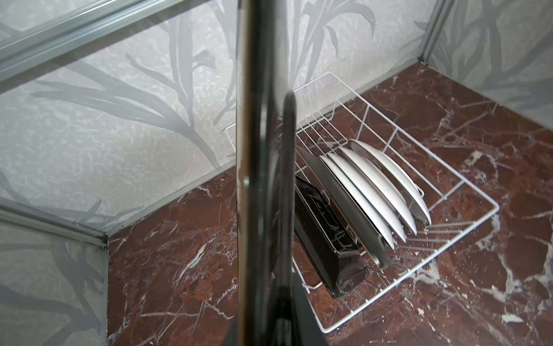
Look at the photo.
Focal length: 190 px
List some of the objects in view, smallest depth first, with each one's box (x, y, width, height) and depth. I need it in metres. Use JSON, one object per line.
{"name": "white plate", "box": [321, 156, 74, 93], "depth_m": 0.278}
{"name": "white plate", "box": [328, 153, 78, 89], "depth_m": 0.284}
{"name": "white plate", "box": [349, 140, 82, 86], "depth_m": 0.290}
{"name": "white plate", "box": [339, 147, 77, 87], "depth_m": 0.297}
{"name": "white wire dish rack", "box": [293, 72, 206, 261], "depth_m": 0.622}

